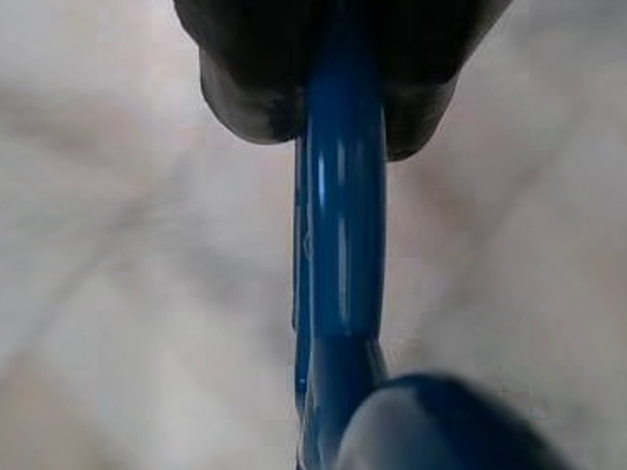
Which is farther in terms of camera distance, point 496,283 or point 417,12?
point 496,283

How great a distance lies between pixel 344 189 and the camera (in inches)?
3.04

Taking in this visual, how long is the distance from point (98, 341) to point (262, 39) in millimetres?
620

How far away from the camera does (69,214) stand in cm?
62.8

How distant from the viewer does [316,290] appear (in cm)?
8.1

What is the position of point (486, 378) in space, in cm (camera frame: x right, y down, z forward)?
(16.3, 13.4, 64.3)

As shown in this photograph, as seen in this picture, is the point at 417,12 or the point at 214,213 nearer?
the point at 417,12

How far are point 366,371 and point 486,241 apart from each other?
0.575 meters

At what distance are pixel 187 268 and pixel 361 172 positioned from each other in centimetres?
57.0

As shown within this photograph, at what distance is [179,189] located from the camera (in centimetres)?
62.3

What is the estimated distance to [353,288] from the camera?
79mm

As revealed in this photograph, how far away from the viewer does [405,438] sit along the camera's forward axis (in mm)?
54

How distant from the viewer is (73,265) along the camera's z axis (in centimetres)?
63.4

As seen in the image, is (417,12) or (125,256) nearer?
(417,12)

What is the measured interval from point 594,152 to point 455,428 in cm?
62.4

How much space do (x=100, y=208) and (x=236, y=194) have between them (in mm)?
128

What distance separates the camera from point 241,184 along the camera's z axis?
24.49 inches

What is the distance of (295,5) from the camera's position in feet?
0.204

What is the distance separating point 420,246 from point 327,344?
1.830ft

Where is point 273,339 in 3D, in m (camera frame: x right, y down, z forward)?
(-0.037, 0.097, 0.639)

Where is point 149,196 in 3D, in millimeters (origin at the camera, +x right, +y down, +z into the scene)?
(-153, -37, 625)
